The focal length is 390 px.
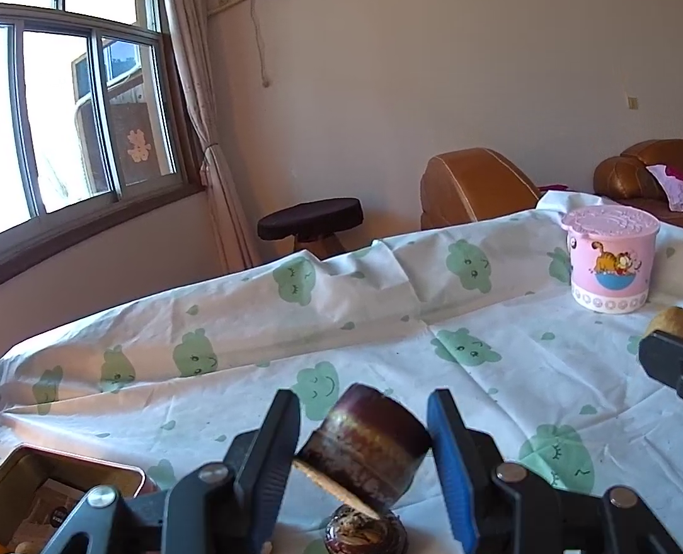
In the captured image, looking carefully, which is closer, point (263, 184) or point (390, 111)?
point (390, 111)

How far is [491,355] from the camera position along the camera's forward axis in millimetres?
284

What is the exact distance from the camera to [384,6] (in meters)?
1.994

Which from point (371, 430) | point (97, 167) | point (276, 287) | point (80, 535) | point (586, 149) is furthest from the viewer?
point (586, 149)

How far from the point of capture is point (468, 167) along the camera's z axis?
130.8cm

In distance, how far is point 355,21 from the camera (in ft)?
6.747

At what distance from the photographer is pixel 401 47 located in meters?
2.081

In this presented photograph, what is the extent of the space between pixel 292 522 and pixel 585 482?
157 mm

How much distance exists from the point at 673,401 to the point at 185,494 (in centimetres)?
27.9

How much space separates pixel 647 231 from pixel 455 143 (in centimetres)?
218.0

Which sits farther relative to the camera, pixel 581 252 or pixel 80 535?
pixel 581 252

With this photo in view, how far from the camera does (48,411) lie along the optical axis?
294 millimetres

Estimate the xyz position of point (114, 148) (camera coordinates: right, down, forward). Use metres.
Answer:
(-1.086, -0.629, 1.544)

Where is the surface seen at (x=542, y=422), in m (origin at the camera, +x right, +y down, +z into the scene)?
(0.121, 0.087, 0.198)

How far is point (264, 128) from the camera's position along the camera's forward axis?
7.774 ft

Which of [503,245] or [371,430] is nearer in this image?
[371,430]

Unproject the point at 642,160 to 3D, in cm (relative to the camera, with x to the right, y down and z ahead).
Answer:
(187.0, -78.1, 179.7)

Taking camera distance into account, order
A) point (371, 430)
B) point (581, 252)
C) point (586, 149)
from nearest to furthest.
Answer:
point (371, 430) → point (581, 252) → point (586, 149)

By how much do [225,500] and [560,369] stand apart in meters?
0.256

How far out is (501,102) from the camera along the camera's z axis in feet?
6.903

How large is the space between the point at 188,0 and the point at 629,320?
103.82 inches

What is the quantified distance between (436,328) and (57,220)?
1501 mm

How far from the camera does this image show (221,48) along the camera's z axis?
2209mm
